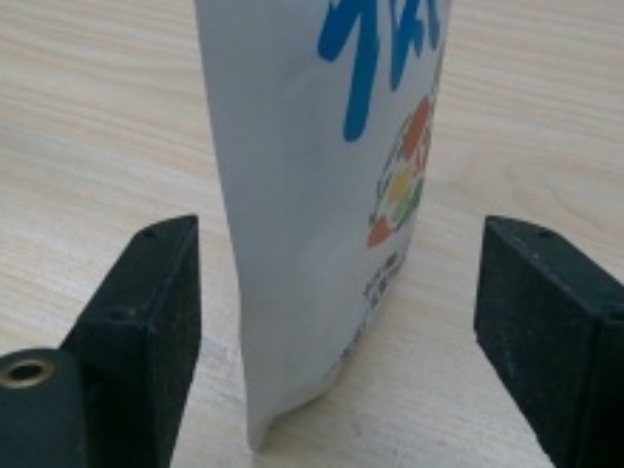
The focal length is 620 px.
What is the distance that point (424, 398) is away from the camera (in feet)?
0.548

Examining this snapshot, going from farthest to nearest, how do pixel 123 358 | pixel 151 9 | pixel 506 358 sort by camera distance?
pixel 151 9 → pixel 506 358 → pixel 123 358

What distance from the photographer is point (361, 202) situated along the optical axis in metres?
0.113

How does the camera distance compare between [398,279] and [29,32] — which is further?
[29,32]

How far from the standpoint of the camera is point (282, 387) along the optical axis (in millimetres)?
135

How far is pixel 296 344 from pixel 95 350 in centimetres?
6.0

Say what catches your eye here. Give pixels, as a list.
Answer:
- upright pouch [333,97]

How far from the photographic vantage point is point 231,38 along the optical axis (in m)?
0.071

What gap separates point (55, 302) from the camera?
182 millimetres

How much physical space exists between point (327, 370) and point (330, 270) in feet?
0.141

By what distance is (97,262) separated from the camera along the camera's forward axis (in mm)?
192

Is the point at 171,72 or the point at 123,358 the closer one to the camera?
the point at 123,358

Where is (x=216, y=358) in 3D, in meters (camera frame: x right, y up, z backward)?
(-0.027, -0.035, -0.172)

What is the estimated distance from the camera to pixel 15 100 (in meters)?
0.242

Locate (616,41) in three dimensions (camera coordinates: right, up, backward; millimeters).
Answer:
(139, 88, -285)

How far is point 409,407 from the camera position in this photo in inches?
6.50

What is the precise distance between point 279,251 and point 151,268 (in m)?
0.024

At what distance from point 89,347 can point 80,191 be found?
15.3 cm
